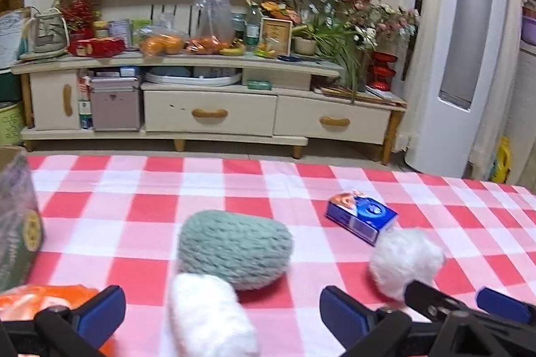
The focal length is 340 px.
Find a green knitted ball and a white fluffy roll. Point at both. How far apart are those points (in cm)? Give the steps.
Green knitted ball: pixel (247, 250), depth ≈ 24.0 cm
White fluffy roll: pixel (217, 339), depth ≈ 18.5 cm
Difference across the image ≈ 5.1 cm
Depth difference = 24.0 - 18.5 = 5.5 cm
Total distance = √(difference across the image² + depth difference²) = √(5.1² + 5.5²) = 7.5 cm
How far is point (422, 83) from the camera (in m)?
1.176
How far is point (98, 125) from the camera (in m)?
1.296
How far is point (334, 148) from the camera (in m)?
1.523
